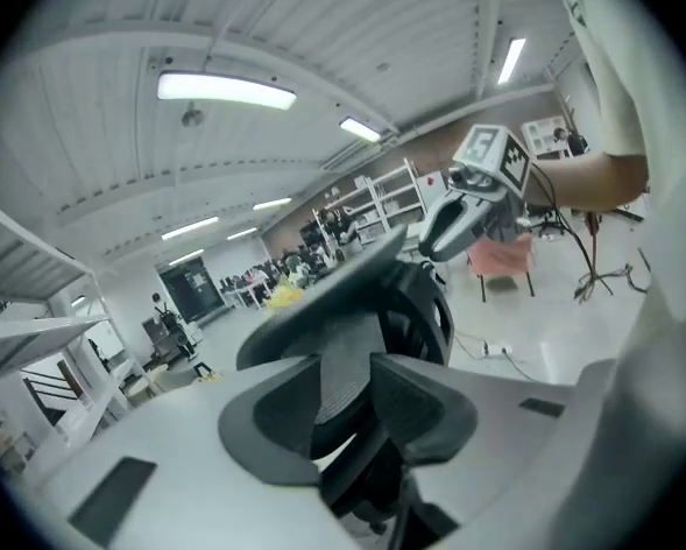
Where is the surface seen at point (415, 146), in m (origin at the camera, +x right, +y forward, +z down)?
(1.782, 3.545, -3.152)

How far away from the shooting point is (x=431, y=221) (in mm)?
245

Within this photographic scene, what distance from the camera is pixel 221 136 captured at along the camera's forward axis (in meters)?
1.63

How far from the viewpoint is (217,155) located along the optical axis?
6.351 feet

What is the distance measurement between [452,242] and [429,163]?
15.553 ft

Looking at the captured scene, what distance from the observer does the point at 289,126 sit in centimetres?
212.3

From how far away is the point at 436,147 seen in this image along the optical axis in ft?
10.92

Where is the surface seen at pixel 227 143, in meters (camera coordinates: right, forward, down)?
(-1.607, 1.825, -1.813)

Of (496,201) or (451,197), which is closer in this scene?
(496,201)

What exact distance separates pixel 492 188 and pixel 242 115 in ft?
8.57

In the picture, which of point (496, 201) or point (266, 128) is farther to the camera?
point (266, 128)

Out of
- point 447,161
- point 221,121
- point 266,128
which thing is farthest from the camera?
point 447,161

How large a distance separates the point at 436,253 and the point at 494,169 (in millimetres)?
126

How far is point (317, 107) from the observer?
6.287 ft

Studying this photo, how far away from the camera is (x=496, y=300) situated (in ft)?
4.92

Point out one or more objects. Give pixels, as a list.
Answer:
- backrest mesh [343, 362]

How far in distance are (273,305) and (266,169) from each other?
3.23m

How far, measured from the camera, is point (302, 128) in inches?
91.45
